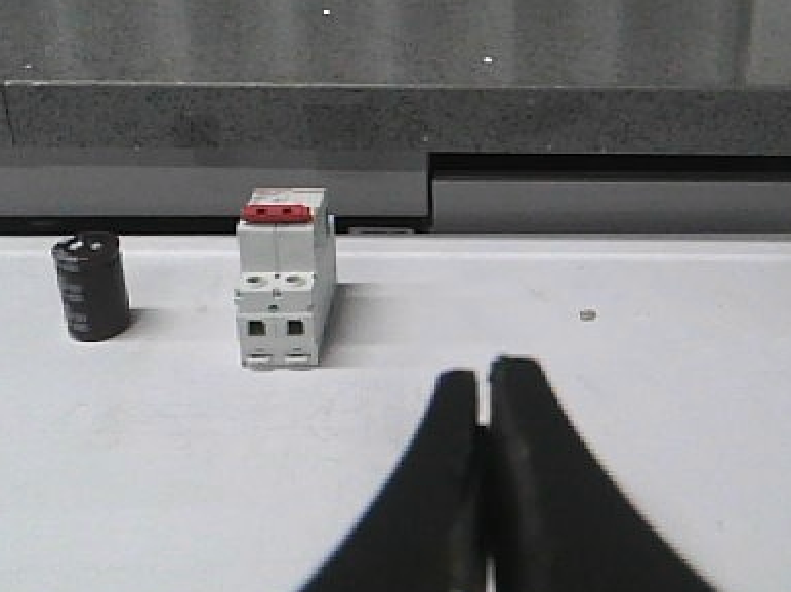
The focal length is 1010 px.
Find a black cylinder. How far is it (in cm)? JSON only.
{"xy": [91, 281], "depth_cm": 47.9}
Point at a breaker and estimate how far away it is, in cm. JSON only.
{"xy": [283, 232], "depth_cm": 46.0}
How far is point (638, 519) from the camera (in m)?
0.079
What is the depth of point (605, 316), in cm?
51.3
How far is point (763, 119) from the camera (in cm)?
54.9
